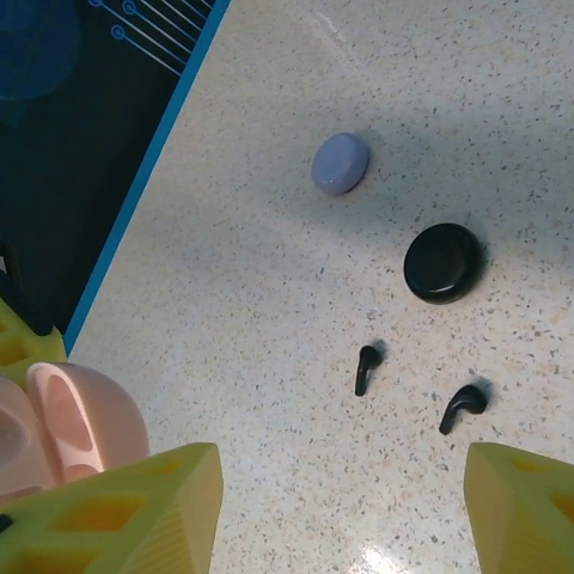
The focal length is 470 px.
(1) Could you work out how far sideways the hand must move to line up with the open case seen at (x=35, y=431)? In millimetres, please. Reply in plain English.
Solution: I need to move sideways to line up with the open case seen at (x=35, y=431), and the move is 72 mm to the left.
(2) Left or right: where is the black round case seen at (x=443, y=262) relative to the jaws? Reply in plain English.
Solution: Compared with the jaws, the black round case seen at (x=443, y=262) is off to the right.
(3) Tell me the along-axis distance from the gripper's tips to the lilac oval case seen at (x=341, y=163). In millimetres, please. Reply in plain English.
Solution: Counting only the direction the gripper points, the lilac oval case seen at (x=341, y=163) is ahead of the jaw tips by 292 mm.
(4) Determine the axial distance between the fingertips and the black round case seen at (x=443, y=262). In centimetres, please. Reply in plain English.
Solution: The axial distance from the jaws to the black round case seen at (x=443, y=262) is 18.1 cm.
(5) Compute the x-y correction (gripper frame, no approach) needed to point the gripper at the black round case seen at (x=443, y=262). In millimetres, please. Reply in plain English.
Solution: To line the gripper up with the black round case seen at (x=443, y=262) in its own frame, it should move 60 mm to the right and 32 mm down.
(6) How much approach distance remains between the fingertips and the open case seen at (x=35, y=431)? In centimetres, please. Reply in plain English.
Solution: The forward offset of the open case seen at (x=35, y=431) from the gripper's fingertips along the tool axis is 1.5 cm.
